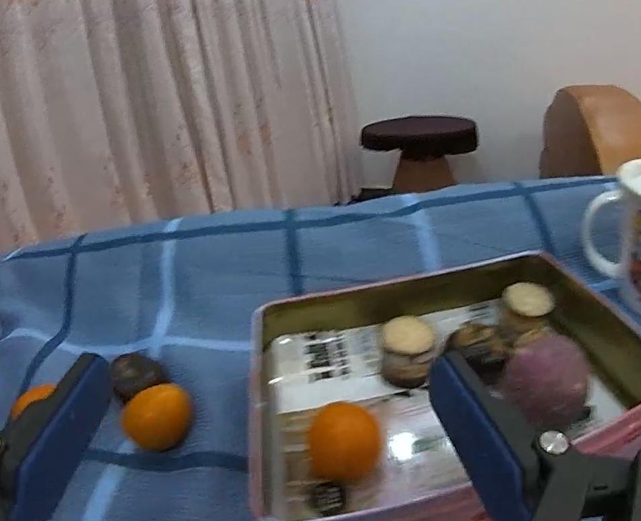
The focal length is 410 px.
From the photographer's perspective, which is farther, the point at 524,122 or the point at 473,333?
the point at 524,122

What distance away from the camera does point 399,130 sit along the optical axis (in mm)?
2005

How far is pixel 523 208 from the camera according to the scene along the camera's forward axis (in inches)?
12.65

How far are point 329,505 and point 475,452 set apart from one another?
0.367ft

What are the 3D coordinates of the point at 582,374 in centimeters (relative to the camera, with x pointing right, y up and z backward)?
(12.3, -5.3, -15.8)

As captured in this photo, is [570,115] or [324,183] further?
[324,183]

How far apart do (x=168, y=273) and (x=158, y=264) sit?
14 millimetres

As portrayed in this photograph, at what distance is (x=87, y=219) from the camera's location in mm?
1119

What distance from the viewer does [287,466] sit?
18.9 centimetres

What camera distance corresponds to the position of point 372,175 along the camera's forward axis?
8.752 feet

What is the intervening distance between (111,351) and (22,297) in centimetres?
13.5

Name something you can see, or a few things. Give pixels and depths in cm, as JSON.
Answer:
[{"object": "purple fruit", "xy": [545, 379], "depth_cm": 16.0}, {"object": "dark fruit", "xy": [137, 376], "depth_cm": 23.5}]

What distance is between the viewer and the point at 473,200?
1.088 feet

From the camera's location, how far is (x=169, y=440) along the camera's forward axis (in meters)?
0.198

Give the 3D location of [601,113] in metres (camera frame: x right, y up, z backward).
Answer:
(0.888, 0.433, -1.000)

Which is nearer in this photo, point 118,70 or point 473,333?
point 473,333

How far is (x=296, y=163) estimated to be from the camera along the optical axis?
6.862 feet

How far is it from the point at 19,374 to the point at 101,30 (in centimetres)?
120.5
